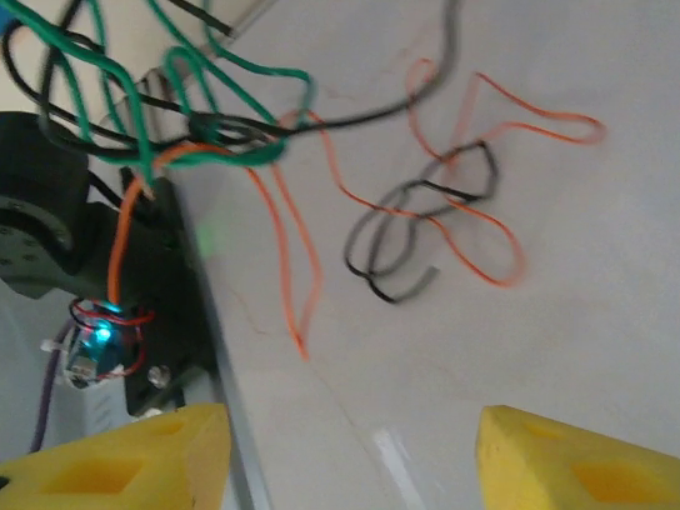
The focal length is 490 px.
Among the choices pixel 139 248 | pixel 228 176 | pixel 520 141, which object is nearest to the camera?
pixel 520 141

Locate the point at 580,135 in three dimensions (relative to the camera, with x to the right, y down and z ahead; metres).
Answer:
(0.110, -0.055, 0.223)

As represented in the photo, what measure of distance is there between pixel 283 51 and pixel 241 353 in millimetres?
260

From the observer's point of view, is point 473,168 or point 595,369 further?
point 473,168

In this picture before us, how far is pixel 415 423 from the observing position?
20.8cm

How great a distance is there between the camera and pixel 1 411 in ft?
1.359

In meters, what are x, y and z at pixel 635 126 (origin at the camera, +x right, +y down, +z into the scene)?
(0.128, -0.056, 0.209)

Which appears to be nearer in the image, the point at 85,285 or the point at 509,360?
the point at 509,360

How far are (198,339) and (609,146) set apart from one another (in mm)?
245

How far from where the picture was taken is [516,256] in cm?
21.5

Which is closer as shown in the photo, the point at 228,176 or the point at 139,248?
the point at 139,248

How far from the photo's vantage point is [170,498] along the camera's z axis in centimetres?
6.7

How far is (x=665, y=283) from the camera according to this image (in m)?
0.177

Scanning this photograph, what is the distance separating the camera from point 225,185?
0.373m

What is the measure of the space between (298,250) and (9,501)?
23.9cm

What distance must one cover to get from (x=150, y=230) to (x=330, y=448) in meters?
0.203

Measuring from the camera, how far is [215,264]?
33.7 cm

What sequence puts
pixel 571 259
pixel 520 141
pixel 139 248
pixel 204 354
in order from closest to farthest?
1. pixel 571 259
2. pixel 520 141
3. pixel 204 354
4. pixel 139 248

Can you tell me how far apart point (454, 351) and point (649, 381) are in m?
0.073

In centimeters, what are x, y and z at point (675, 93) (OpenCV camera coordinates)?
(14.4, -6.9, 20.6)

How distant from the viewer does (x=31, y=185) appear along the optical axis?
25.3 centimetres

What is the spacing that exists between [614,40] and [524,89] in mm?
45

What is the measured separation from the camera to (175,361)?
0.989 ft
